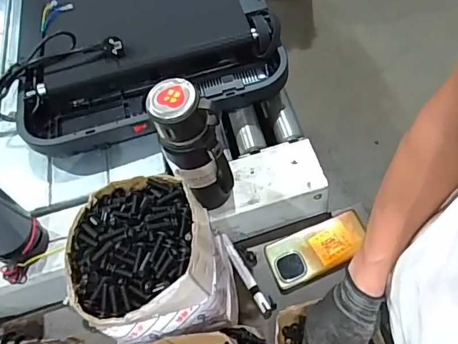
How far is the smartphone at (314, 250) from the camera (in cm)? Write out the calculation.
Edges: (270, 270), (364, 228)
True size parallel to the image plane ≈ 16.5 cm
Size in the image = sqrt((364 - 270)^2 + (270 - 228)^2) = 103 px
Focal length ≈ 450 px
Depth = focal length * true size / size in the image = 450 * 16.5 / 103 = 72.1 cm
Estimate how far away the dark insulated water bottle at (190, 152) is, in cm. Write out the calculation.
Edges: (163, 80), (224, 203)
True size parallel to the image plane ≈ 19.4 cm
Size in the image = sqrt((224 - 163)^2 + (203 - 80)^2) = 137 px
Depth = focal length * true size / size in the image = 450 * 19.4 / 137 = 63.7 cm
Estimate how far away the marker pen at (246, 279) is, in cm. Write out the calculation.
Edges: (220, 235), (272, 312)
True size parallel to the image plane ≈ 14.4 cm
Size in the image = sqrt((272 - 220)^2 + (312 - 235)^2) = 93 px
Depth = focal length * true size / size in the image = 450 * 14.4 / 93 = 69.7 cm
